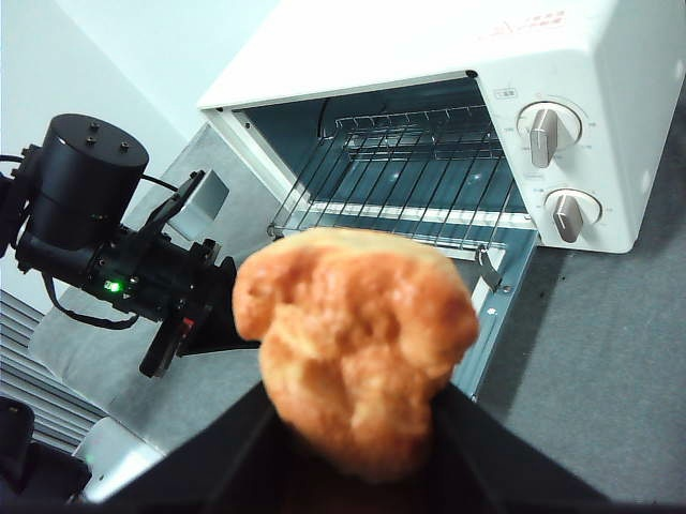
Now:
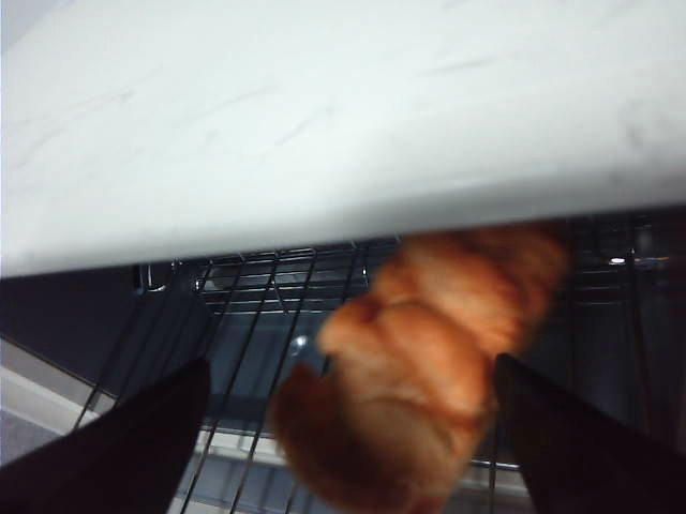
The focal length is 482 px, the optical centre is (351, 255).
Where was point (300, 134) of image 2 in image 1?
[405, 59]
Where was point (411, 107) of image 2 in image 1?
[427, 55]
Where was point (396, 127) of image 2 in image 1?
[423, 59]
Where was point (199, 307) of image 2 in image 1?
[345, 155]
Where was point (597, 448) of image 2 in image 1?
on the gripper
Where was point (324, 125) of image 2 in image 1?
[410, 57]
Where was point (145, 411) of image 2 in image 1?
on the gripper
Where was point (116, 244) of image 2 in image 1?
[358, 83]
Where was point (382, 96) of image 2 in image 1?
[423, 52]
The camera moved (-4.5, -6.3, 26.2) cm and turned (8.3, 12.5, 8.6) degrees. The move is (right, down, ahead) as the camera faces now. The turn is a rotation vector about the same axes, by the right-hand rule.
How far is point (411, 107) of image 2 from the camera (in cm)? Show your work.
In image 1: (427, 55)
Lens distortion: small
Without the rotation = (427, 55) rotated by (-8.3, -12.5, -8.6) degrees = (296, 132)
Shift in x = 296 - 411 = -115 px
Pixels from centre = 296 - 351 = -55 px
Depth = (focal length * move right - pixels from centre * move ahead) / shift = (482 * (-4.5) - (-55) * 26.2) / (-115) = (-2169 - (-1441)) / (-115) = -728 / (-115) = 6.3 cm
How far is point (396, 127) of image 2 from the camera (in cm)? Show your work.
In image 1: (423, 59)
Lens distortion: small
Without the rotation = (423, 59) rotated by (-8.3, -12.5, -8.6) degrees = (293, 136)
Shift in x = 293 - 396 = -103 px
Pixels from centre = 293 - 351 = -58 px
Depth = (focal length * move right - pixels from centre * move ahead) / shift = (482 * (-4.5) - (-58) * 26.2) / (-103) = (-2169 - (-1519.6)) / (-103) = -649.4 / (-103) = 6.3 cm
